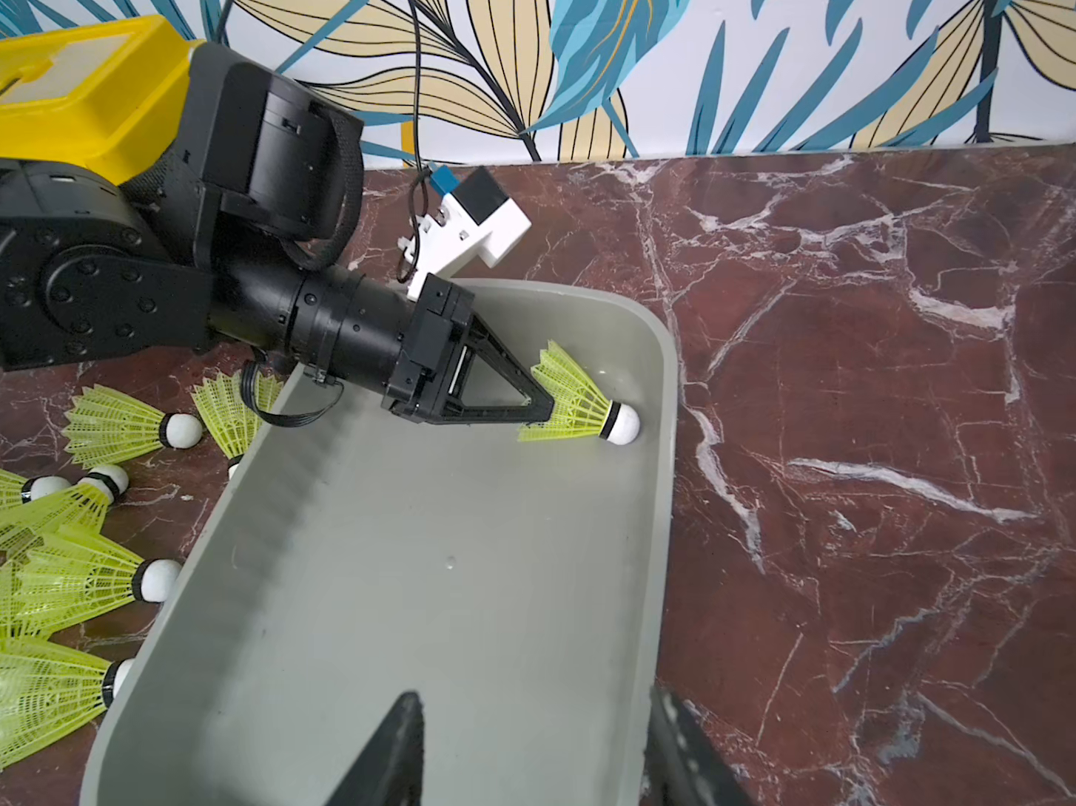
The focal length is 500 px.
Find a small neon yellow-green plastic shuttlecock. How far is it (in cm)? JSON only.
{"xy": [44, 685], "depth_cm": 29.1}
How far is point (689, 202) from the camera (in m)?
0.472
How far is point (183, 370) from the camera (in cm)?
46.2
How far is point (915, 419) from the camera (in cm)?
32.8
